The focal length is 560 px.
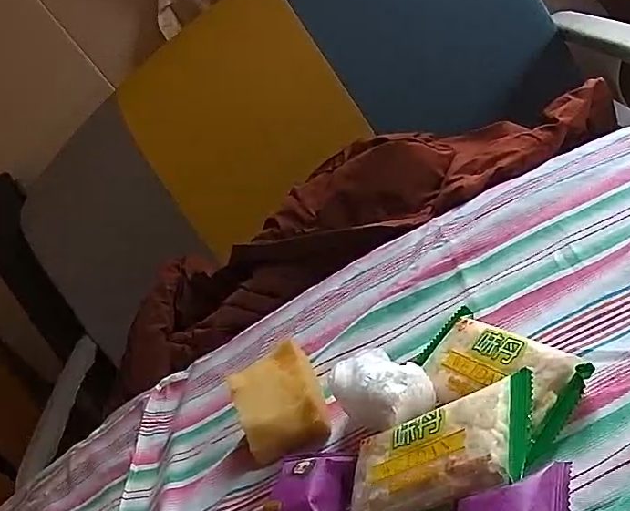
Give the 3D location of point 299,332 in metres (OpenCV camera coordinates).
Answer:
(-0.013, 0.064, 0.469)

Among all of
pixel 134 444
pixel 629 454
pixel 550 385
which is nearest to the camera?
pixel 629 454

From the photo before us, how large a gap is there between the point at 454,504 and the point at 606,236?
207mm

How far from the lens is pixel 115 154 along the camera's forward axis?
108.1cm

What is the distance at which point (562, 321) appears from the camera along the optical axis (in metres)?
0.292

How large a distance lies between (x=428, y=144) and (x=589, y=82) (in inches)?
8.20

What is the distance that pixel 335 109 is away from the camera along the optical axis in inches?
38.20

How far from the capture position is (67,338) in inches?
50.75

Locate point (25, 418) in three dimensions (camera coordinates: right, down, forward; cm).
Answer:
(-87.0, 38.7, 144.4)

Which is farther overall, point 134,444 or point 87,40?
point 87,40

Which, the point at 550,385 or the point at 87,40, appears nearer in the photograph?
the point at 550,385

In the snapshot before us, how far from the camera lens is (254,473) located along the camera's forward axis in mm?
356

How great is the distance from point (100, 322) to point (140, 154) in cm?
38.1

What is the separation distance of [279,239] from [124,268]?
60.6 centimetres

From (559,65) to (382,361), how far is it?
0.790 meters

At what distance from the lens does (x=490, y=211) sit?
17.09 inches

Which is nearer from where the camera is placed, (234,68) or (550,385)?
(550,385)

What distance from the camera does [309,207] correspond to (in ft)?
2.121

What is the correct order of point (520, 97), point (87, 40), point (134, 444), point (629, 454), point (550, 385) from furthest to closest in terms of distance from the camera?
1. point (87, 40)
2. point (520, 97)
3. point (134, 444)
4. point (550, 385)
5. point (629, 454)

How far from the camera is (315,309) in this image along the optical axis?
1.593ft

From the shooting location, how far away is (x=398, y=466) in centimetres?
24.9

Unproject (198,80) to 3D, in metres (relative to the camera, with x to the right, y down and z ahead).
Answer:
(-0.228, -0.336, 1.008)

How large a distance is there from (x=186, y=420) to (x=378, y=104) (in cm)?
65.9
